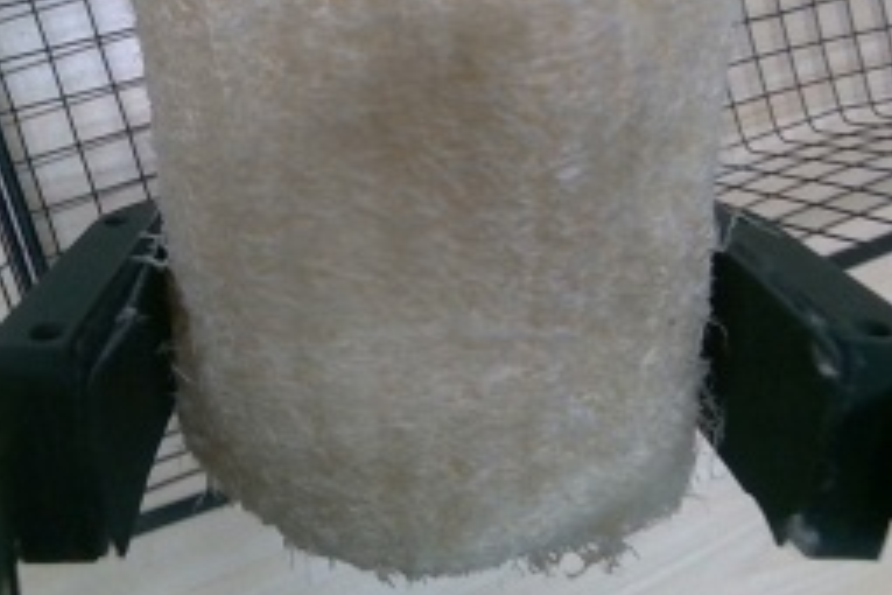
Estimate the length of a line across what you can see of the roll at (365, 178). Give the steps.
Real size ≈ 5.3 cm
Endpoints: (159, 178), (711, 178)
Size in the image = 711 - 159 = 552 px
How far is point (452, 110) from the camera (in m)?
0.062
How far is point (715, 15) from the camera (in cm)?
6.5
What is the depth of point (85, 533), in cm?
7.0
